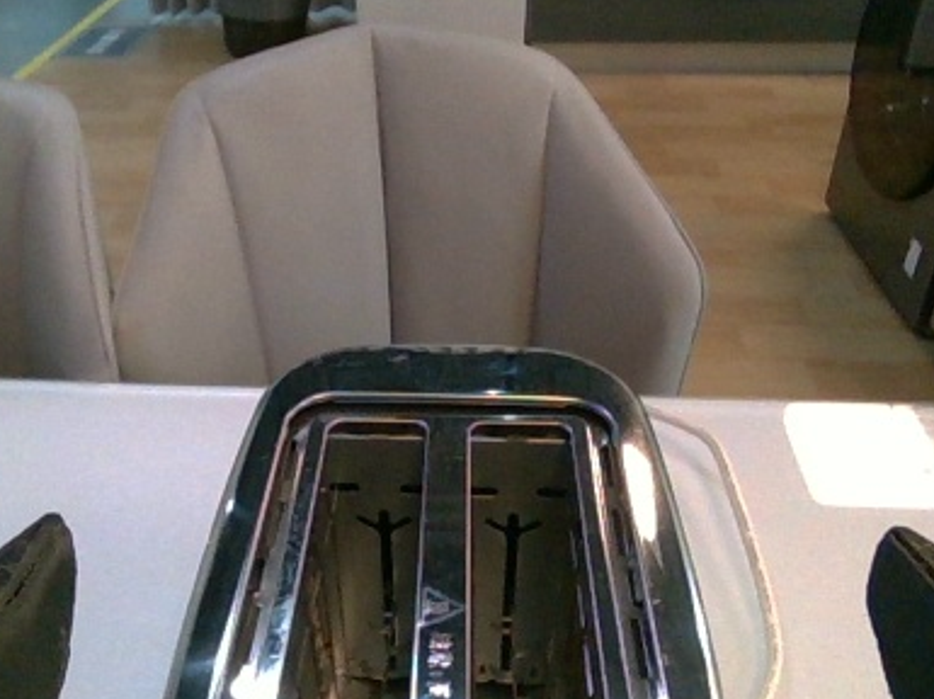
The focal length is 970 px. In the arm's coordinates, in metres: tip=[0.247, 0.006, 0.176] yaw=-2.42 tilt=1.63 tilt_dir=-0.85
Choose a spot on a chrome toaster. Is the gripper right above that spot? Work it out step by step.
Chrome toaster: pixel (442, 697)
Going straight down, the gripper lands: below the image
Error right in the image ≈ 0.002 m
Error up in the image ≈ 0.109 m
Image right, in the arm's axes = (cos(yaw), sin(yaw)) = (cos(-2.42), sin(-2.42)) = (-0.751, -0.661)
Image up, in the arm's axes = (-sin(yaw), cos(yaw)) = (0.661, -0.751)
Move = error right × image right + error up × image up = 0.002 × (-0.751, -0.661) + 0.109 × (0.661, -0.751) = (0.071, -0.083) m
New position = tip + move = (0.247, 0.006) + (0.071, -0.083) = (0.318, -0.077) m
Length of the move = √(0.071² + (-0.083)²) = 0.109 m
Lined up (within 0.02 m)? 0.109 ≥ 0.02, so no
